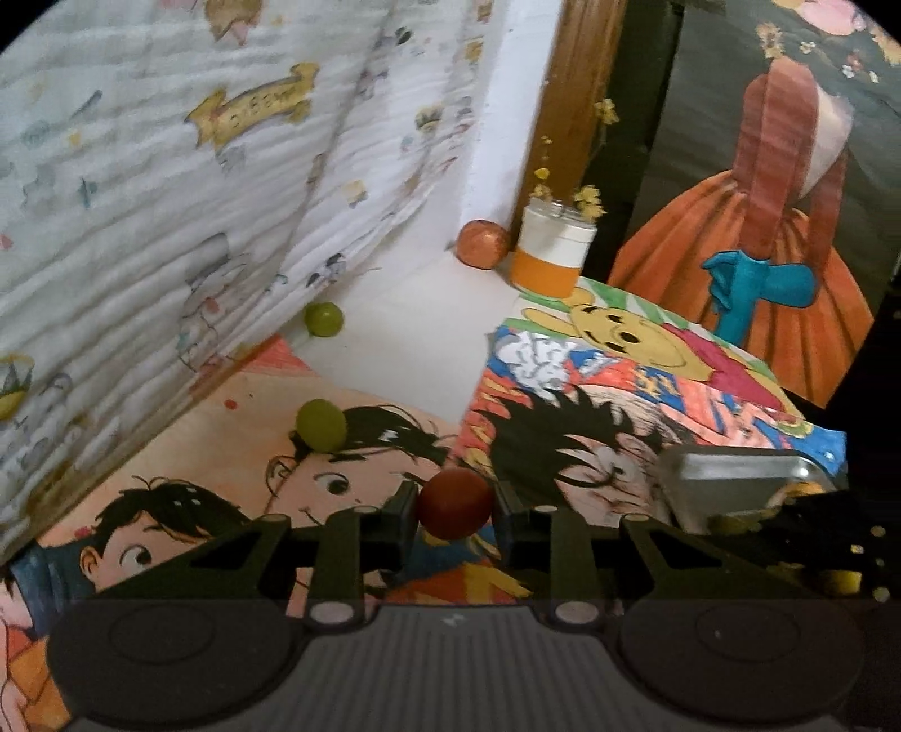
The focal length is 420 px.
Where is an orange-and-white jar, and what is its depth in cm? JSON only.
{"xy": [551, 254], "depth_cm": 42.6}
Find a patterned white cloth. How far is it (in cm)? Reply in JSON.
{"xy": [169, 197], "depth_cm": 10.7}
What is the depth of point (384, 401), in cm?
24.9
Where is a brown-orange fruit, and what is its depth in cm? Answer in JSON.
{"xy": [480, 244], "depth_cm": 47.2}
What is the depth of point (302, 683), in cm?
4.2
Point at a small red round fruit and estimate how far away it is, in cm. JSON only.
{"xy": [454, 501], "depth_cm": 12.7}
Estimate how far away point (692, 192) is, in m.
0.59
